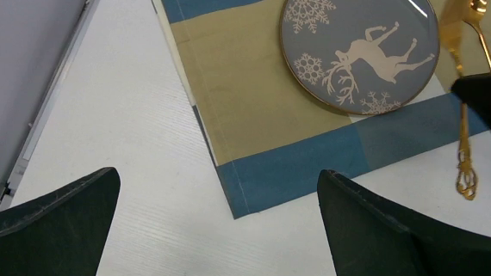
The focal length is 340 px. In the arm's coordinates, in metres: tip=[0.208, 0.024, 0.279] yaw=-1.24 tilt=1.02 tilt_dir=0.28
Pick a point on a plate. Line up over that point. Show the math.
Plate: pixel (359, 34)
Where the gripper would land: (210, 179)
Error right in the image ~ 0.195 m
Error up in the image ~ 0.190 m
Image right, in the arm's axes = (cos(yaw), sin(yaw)) = (cos(-1.24), sin(-1.24)) = (0.325, -0.946)
Image up, in the arm's axes = (-sin(yaw), cos(yaw)) = (0.946, 0.325)
Move = error right * image right + error up * image up = 0.195 * (0.325, -0.946) + 0.190 * (0.946, 0.325) = (0.243, -0.123) m
Target = tip + move = (0.208, 0.024) + (0.243, -0.123) = (0.451, -0.099) m
Length of the move = sqrt(0.243**2 + (-0.123)**2) = 0.272 m
Lined up to begin with (within 0.02 m)? 0.272 >= 0.02, so no
